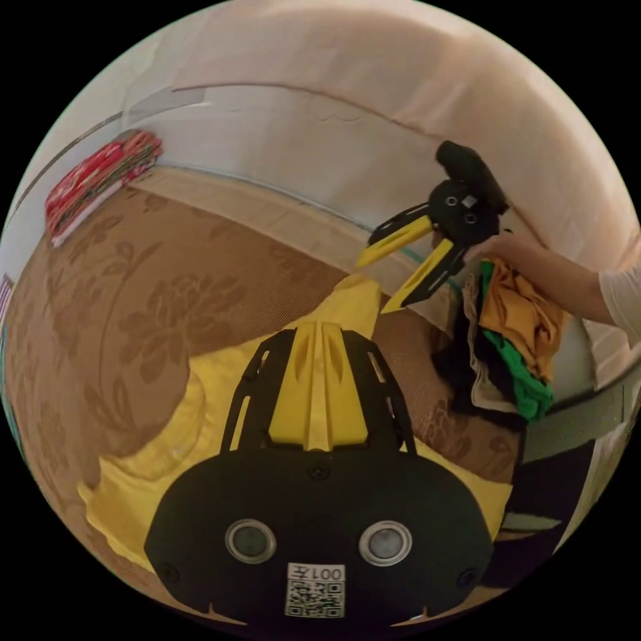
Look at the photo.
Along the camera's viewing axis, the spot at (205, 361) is 24.9 centimeters out.
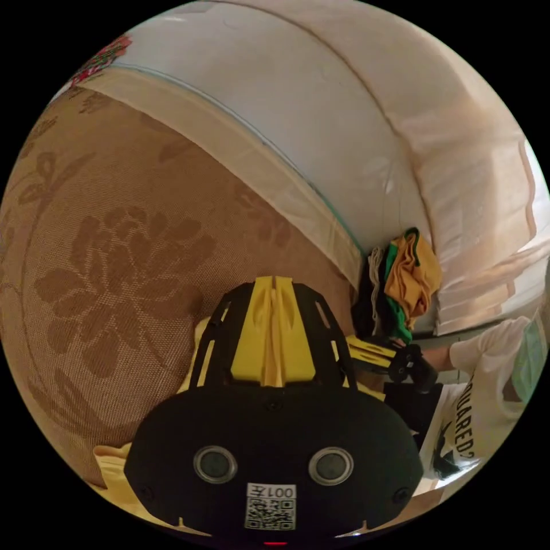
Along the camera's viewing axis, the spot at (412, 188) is 32.2 centimeters out.
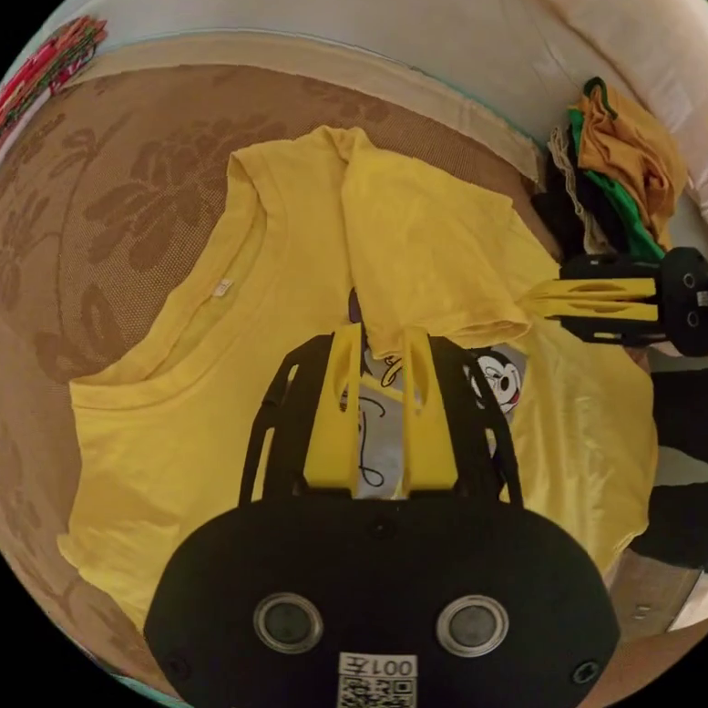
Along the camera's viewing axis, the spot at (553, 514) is 24.0 centimeters out.
